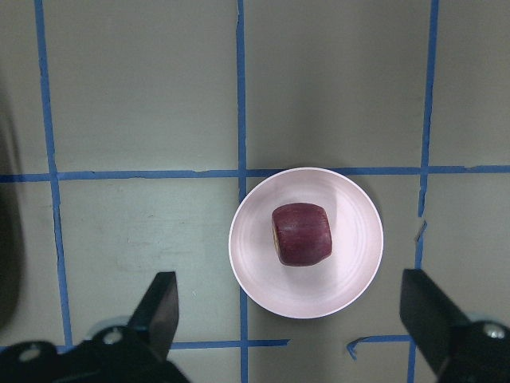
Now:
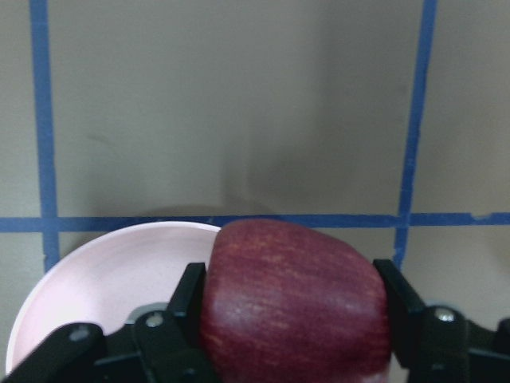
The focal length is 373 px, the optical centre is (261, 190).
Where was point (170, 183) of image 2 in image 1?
[300, 151]
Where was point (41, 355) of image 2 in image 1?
on the gripper
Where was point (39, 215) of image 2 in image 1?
[237, 168]
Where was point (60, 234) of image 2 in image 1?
[246, 178]
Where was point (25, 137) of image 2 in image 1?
[233, 130]
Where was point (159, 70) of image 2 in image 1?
[296, 95]
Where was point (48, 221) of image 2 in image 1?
[241, 171]
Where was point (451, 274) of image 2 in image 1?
[454, 202]
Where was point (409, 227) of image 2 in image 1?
[428, 174]
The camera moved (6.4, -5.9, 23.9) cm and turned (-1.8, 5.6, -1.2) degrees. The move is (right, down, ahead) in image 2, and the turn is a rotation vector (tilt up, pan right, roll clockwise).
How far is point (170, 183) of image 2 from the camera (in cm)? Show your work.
In image 1: (300, 151)
Lens distortion: small
Without the rotation = (300, 151) rotated by (1.8, -5.6, 1.2) degrees = (264, 140)
Disparity in x = 264 - 170 = 94 px
Pixels from centre = 264 - 261 = 3 px
Depth = (focal length * move right - pixels from centre * move ahead) / disparity = (373 * 6.4 - 3 * 23.9) / 94 = (2387.2 - 71.7) / 94 = 2315.5 / 94 = 24.6 cm
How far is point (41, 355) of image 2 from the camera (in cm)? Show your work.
In image 1: it moves with the camera, so can't triangulate
Depth by eye: about 9.2 cm
